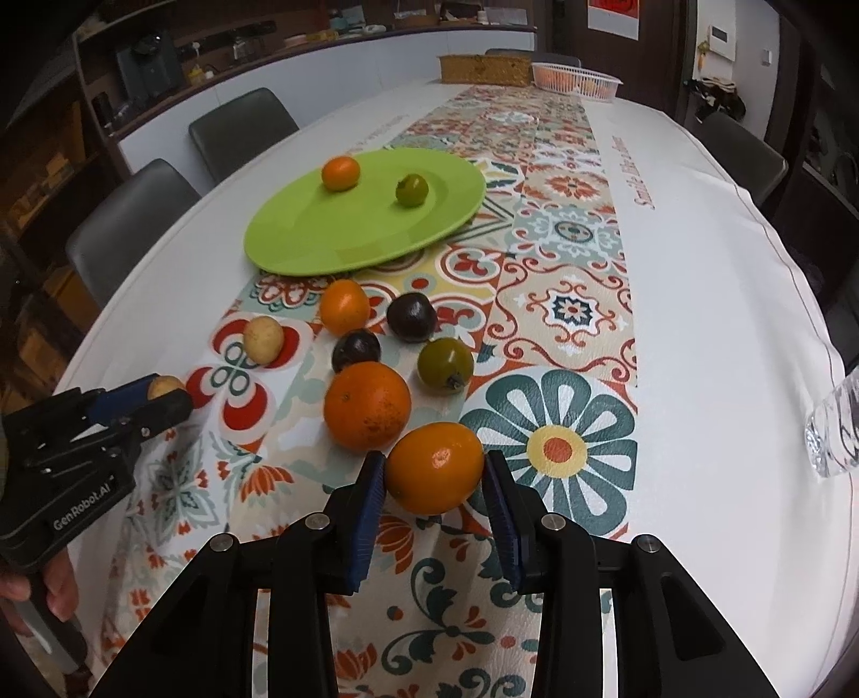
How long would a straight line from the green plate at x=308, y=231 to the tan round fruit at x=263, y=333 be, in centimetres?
about 13.3 cm
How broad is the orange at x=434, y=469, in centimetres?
about 3.6 cm
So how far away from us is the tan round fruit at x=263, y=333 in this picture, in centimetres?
about 17.8 cm
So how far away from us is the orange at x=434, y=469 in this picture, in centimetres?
about 10.7 cm
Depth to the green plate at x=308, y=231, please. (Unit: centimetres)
about 26.2 cm
